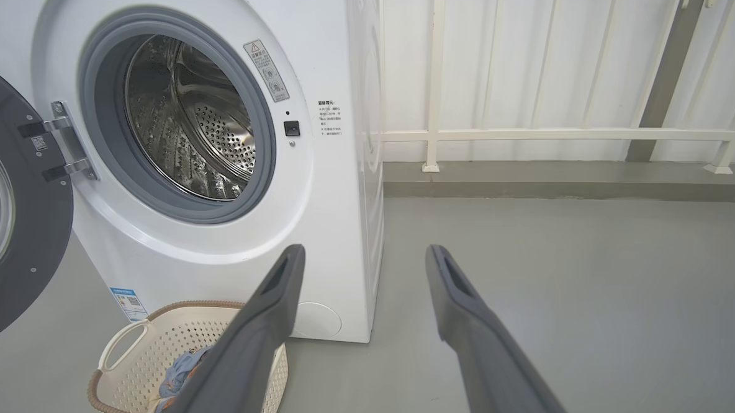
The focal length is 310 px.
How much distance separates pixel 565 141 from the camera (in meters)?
1.21

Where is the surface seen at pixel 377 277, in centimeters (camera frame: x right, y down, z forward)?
(2.2, 16.4, 72.0)

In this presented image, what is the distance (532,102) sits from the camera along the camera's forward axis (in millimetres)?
1098

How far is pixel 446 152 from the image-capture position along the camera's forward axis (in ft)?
4.26

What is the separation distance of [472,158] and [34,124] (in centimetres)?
128.4

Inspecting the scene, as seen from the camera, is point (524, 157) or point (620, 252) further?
point (524, 157)

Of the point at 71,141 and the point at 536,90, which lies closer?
the point at 71,141

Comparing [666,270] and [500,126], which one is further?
[500,126]

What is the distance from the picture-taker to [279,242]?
0.50m

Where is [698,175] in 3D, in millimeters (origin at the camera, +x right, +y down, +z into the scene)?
(1147, -106, 1052)

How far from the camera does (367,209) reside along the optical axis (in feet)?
1.73

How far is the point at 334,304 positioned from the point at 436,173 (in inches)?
31.38

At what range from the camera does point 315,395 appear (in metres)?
0.54

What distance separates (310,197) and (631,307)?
72.3cm

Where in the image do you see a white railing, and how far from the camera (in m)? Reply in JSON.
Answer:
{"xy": [547, 133], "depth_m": 1.105}

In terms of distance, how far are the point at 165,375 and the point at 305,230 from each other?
0.38 meters

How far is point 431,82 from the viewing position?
108.0 centimetres

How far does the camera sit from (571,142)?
1.21 m
